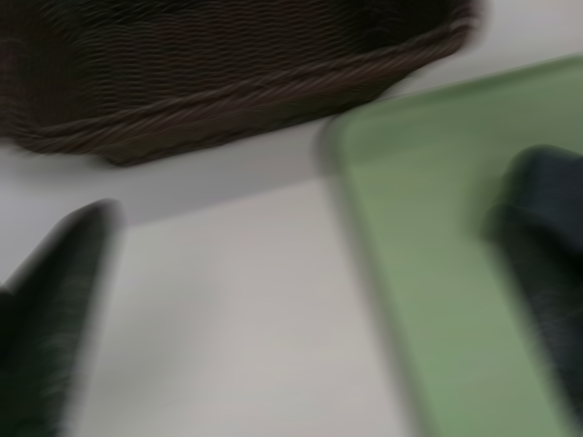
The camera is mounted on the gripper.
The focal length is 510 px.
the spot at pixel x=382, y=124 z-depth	0.394 m
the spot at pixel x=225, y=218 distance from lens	0.367 m
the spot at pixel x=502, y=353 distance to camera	0.326 m
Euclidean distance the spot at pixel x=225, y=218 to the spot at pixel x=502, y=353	0.204 m
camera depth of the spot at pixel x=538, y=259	0.104 m
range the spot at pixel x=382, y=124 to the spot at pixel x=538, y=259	0.301 m
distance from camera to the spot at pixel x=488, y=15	0.441 m
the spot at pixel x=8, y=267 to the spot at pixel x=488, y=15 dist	0.433 m
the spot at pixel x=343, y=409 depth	0.314 m
